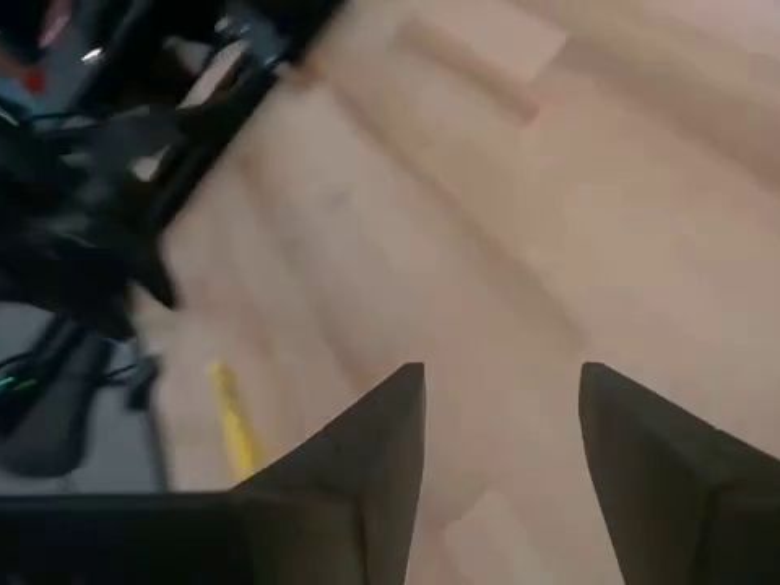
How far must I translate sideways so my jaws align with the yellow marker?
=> My estimate is 0.176 m left.
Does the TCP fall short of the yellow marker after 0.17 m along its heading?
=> Yes
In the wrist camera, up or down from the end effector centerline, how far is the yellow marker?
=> Around 0.187 m down, I think.
